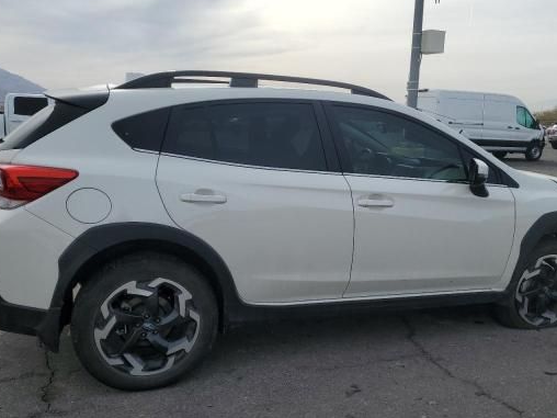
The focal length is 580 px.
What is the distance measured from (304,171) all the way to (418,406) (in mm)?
1486

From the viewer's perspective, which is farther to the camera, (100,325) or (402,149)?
(402,149)

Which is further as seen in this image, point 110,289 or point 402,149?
point 402,149

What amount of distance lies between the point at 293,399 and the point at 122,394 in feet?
3.11

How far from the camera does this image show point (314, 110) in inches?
144

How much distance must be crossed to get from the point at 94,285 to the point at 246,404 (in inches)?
40.7

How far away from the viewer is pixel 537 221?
413 centimetres

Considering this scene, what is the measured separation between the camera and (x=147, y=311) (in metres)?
3.21

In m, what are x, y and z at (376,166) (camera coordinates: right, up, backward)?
(0.63, 0.27, -3.71)

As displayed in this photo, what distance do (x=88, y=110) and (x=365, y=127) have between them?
1.71 meters

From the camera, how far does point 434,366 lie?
3.62m

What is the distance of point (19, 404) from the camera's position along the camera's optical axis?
309 cm

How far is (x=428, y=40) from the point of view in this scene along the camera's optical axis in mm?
11400

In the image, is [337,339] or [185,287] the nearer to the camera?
[185,287]

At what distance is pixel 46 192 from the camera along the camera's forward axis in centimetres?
301

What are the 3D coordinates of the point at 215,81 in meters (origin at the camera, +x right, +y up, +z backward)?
(-0.40, 0.82, -3.77)

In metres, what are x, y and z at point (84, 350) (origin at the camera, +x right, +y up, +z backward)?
(-1.03, -0.76, -3.12)

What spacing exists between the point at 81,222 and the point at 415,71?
982 cm

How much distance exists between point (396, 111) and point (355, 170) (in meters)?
0.58

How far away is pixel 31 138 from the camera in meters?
3.18

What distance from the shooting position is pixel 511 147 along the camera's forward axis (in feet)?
71.0
